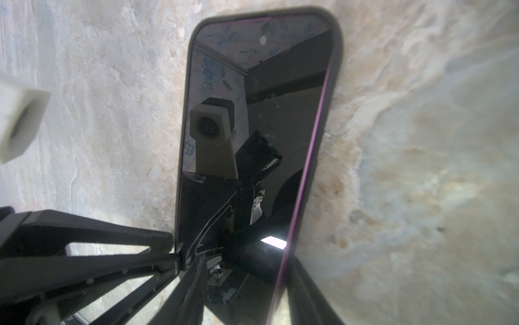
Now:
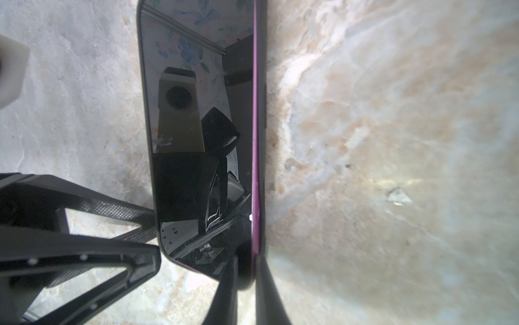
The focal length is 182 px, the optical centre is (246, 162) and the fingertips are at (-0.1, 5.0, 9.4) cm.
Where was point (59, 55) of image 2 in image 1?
[109, 85]
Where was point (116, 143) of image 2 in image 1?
[158, 171]
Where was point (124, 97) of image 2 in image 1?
[168, 127]
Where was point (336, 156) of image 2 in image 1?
[424, 216]
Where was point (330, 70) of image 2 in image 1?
[420, 112]
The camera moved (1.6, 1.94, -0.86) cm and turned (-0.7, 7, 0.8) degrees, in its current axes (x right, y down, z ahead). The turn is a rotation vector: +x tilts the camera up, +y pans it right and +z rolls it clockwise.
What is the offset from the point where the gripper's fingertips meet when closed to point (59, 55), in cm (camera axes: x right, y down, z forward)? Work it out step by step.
In image 1: (109, 85)
Lens distortion: small
Without the rotation = (109, 85) rotated by (0.7, -7, -0.8) degrees = (68, 76)
Parallax in y = 76 - 55 = 21 px
Pixels from centre = 76 - 162 = -86 px
Depth = (focal length · move down - pixels from centre · move ahead) / parallax = (182 · 1.94 - (-86) · (-0.86)) / 21 = (353.08 - 73.96) / 21 = 279.12 / 21 = 13.3 cm
Right of the camera ≈ -13.7 cm
Down from the camera ≈ -7.4 cm
Offset = (right, down, depth) - fingertips = (-13.7, -7.4, 13.3) - (-0.1, 5.0, 9.4) = (-13.6, -12.4, 3.9) cm
If I closed now, would that point be between the fingertips? no
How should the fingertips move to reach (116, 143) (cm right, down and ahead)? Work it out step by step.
In image 1: (158, 171)
Lens distortion: small, but non-square pixels can throw off triangulation
Depth by eye ≈ 13.6 cm
Right of the camera = (x - centre x) · depth / focal length = (116 - 246) · 13.6 / 182 = -9.7 cm
Down from the camera = (y - centre y) · depth / focal length = (143 - 162) · 13.6 / 182 = -1.4 cm
Offset = (right, down, depth) - fingertips = (-9.7, -1.4, 13.6) - (-0.1, 5.0, 9.4) = (-9.6, -6.4, 4.2) cm
If I closed now, would that point be between the fingertips? no
